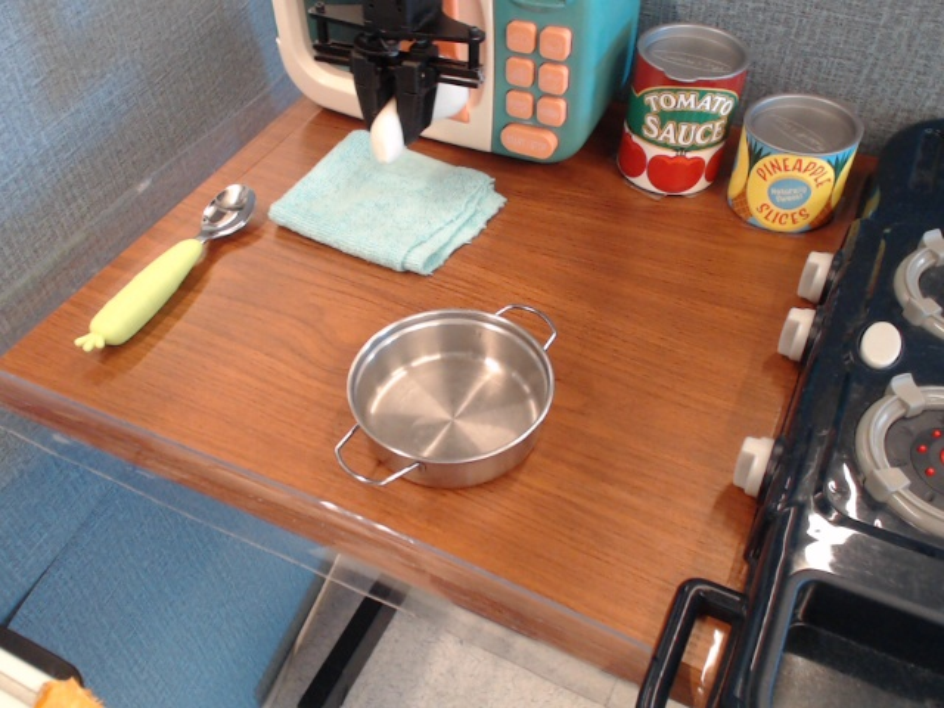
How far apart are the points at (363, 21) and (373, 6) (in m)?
0.011
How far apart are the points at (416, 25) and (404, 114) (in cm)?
4.8
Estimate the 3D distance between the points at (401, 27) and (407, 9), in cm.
1.0
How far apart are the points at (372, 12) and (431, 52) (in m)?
0.037
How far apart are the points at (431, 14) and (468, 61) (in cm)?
3.9
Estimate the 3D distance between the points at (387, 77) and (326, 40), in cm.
3.9
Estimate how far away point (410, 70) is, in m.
0.487
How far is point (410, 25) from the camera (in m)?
0.477
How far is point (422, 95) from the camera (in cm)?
49.6
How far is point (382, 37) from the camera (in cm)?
48.1
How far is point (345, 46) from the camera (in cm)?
50.8
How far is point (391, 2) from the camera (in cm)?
46.9
